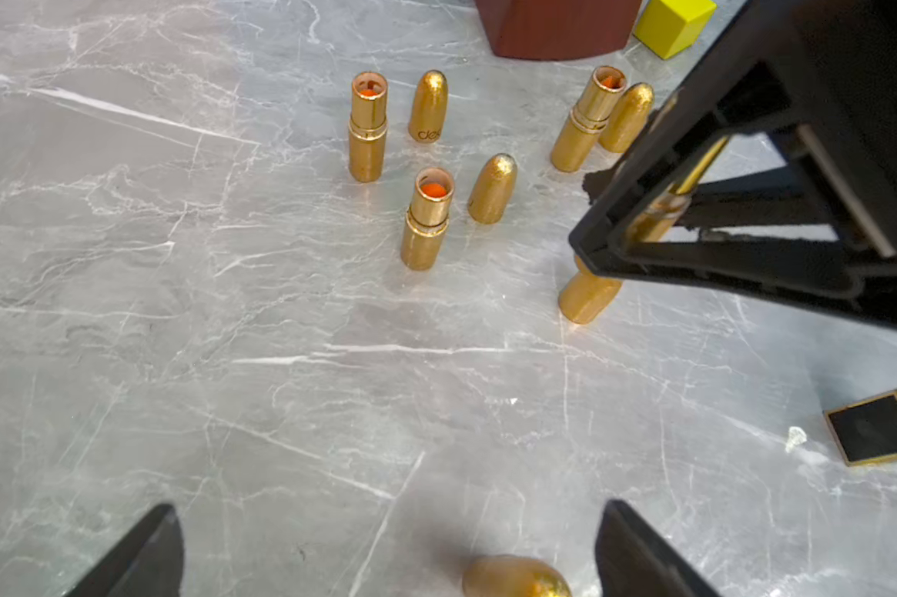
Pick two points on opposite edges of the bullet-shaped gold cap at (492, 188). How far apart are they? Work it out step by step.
Actual size ≈ 3.8 cm
Opposite edges: (478, 222), (508, 154)
Size in the image = √((508 - 478)² + (222 - 154)²) = 74 px
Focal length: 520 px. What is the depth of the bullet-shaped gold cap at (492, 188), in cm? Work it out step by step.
Depth = focal length × actual size / size in the image = 520 × 3.8 / 74 = 26.7 cm
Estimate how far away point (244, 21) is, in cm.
33.1
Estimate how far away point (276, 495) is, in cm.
20.6
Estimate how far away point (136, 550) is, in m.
0.08
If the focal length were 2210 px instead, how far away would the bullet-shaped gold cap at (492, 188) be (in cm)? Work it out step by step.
Depth = focal length × actual size / size in the image = 2210 × 3.8 / 74 = 113.5 cm
